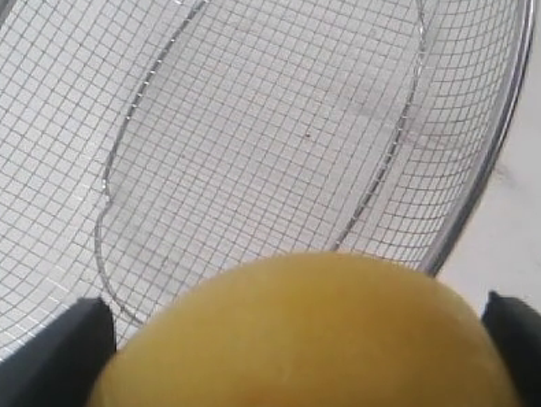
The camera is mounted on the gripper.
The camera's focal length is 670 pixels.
Say the depth of the basket at pixel x=225, y=129. Tell me briefly. The basket at pixel x=225, y=129 sits about 31.9 cm away.
Camera-to-lemon at pixel x=306, y=393 range? Tell me briefly. The camera is 8.2 cm from the lemon at pixel x=306, y=393.
how far away is the point at x=85, y=406 from the camera in this shot
Tell me briefly. Around 10.2 cm.
Give me the range from the camera to the point at x=7, y=261. Tell me briefly. Close to 29.4 cm.
From the camera, how far is the point at x=178, y=380? Tell me briefly. Roughly 8.8 cm.
Not the pixel distance, the real one: how far is the point at x=7, y=261 from the lemon at pixel x=306, y=393? Tell me briefly. My estimate is 24.2 cm.
